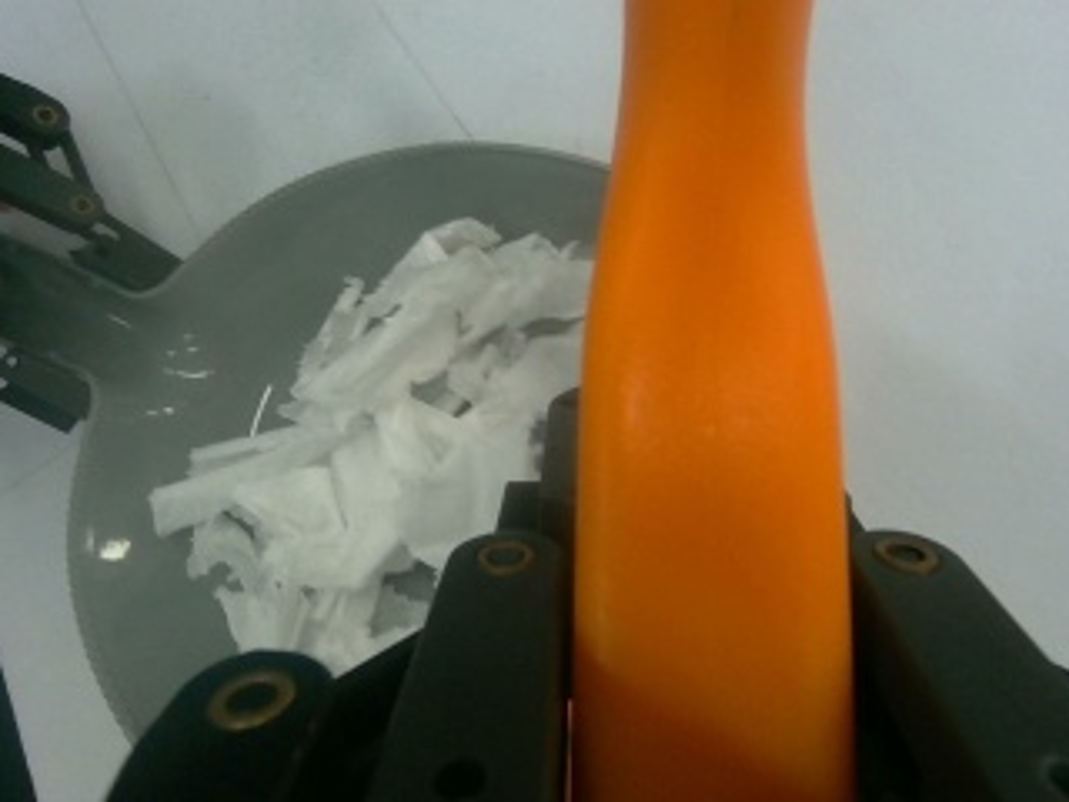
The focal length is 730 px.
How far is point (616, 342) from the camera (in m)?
0.074
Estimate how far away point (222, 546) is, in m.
0.179
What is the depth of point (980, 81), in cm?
19.3
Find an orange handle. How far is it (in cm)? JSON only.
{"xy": [713, 643], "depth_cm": 6.5}
